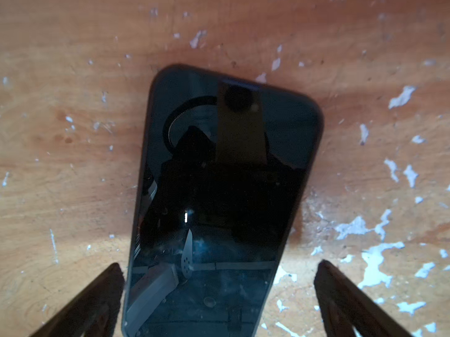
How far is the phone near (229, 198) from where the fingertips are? 3.1 cm
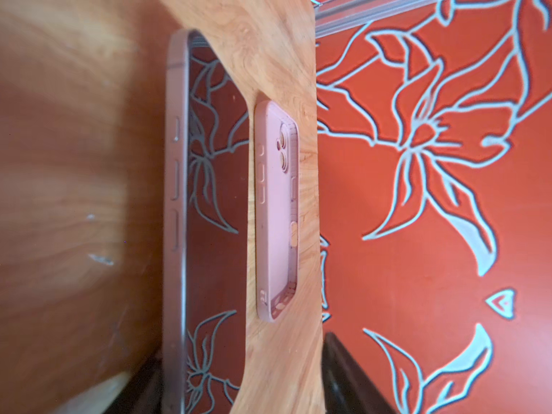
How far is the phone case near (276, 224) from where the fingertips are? 11.1 cm
